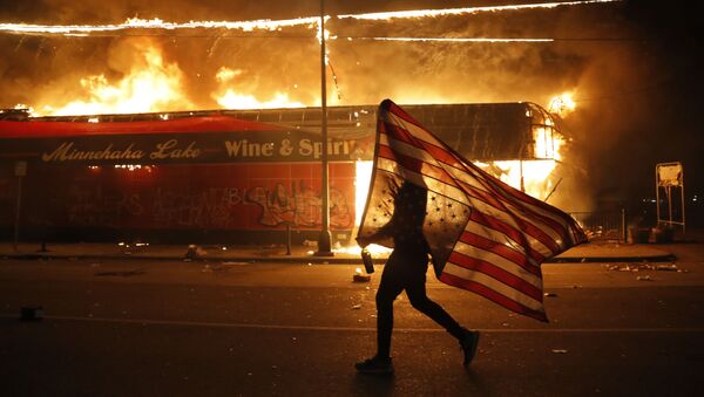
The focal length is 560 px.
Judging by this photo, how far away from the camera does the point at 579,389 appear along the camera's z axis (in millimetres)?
4418

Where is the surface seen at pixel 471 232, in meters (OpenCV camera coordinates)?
(1.03, 0.30, 4.91)

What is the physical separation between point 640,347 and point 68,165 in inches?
779

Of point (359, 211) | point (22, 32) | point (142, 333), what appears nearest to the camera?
point (142, 333)

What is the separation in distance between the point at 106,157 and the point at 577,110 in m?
19.9

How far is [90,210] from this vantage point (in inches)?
798

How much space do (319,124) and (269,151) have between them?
1938 millimetres

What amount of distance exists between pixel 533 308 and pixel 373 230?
1539mm

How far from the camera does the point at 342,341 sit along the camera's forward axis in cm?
593

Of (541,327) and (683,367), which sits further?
(541,327)

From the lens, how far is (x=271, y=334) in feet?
20.6

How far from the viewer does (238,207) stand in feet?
63.2

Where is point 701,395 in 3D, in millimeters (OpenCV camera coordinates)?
(2625, 1482, 4246)

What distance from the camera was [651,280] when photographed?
34.7 feet

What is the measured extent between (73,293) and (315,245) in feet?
32.1

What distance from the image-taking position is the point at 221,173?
19281mm

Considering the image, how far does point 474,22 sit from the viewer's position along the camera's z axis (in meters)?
24.8

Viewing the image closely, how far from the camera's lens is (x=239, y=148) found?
19.2m

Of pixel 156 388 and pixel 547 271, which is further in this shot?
pixel 547 271

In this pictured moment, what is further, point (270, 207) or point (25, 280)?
point (270, 207)

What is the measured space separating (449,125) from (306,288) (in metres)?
11.2

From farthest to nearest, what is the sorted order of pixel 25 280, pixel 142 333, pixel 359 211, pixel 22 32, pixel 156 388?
pixel 22 32, pixel 359 211, pixel 25 280, pixel 142 333, pixel 156 388

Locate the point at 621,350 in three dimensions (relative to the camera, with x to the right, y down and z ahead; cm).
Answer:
(263, 149, 551)
